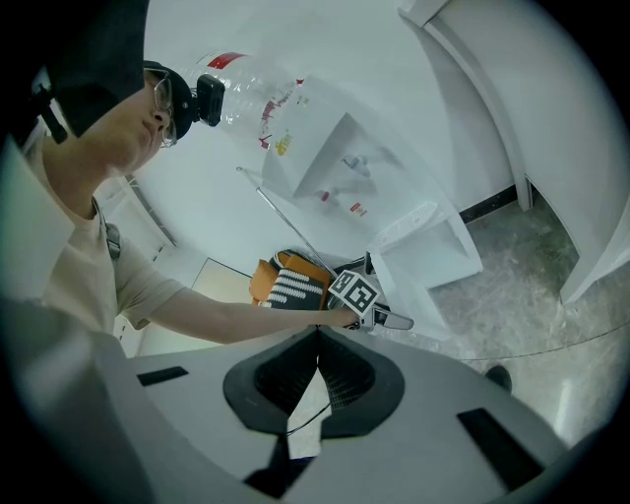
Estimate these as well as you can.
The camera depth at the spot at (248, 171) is 28 inches.
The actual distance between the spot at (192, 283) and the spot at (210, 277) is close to 17 inches.
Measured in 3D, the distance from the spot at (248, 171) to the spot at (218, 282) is 107 inches.
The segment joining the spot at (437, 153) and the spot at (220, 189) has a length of 46 inches.
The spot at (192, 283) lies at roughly 98 inches from the camera.
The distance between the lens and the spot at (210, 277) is 103 inches.
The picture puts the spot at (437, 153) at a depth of 11 inches.
